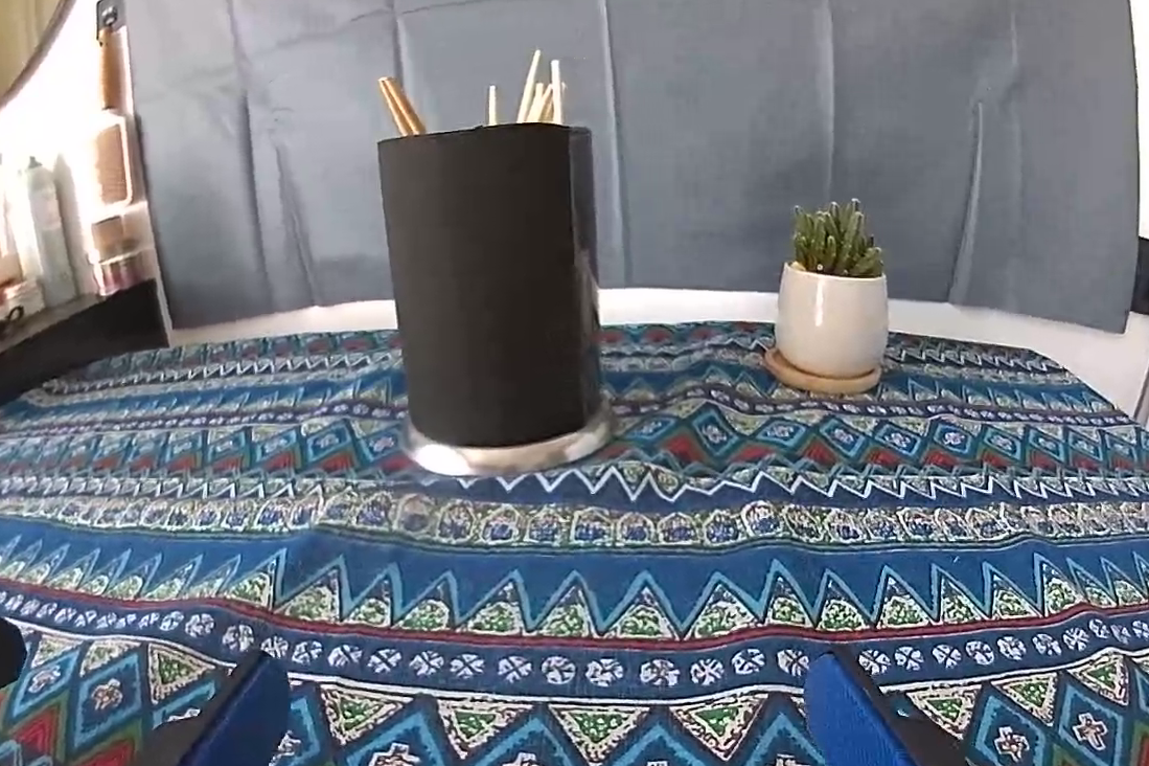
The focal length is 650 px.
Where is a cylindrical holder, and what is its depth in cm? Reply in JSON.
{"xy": [485, 211], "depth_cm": 26.4}
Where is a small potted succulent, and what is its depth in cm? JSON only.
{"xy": [833, 291], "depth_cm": 35.7}
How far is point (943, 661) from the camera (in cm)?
17.8
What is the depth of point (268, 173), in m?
0.617
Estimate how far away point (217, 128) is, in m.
0.599
